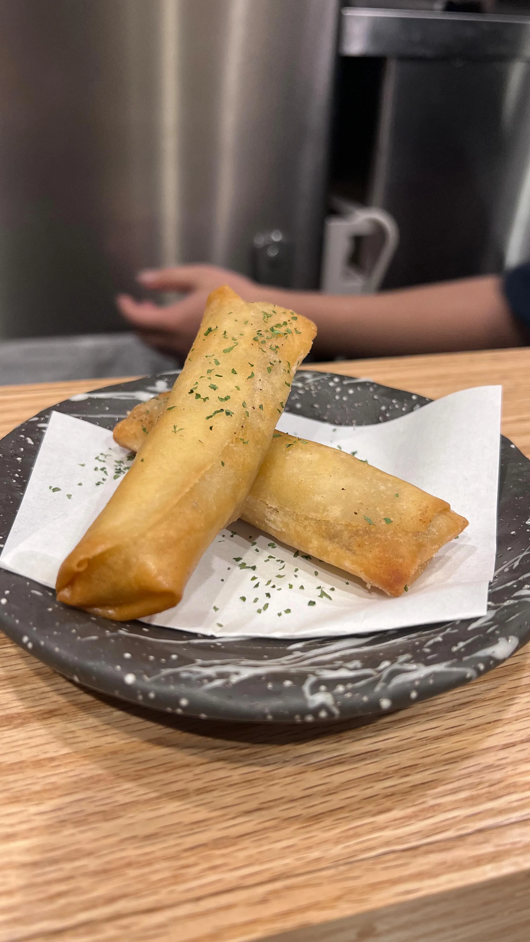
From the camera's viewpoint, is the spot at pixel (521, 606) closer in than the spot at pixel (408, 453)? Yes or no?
yes

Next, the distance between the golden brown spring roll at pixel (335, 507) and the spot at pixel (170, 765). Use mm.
90 millimeters

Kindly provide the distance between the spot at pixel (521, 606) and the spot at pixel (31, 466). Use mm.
156 millimeters

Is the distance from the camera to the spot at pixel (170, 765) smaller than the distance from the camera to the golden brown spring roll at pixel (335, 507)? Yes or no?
yes

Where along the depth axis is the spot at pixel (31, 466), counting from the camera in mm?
276 millimeters

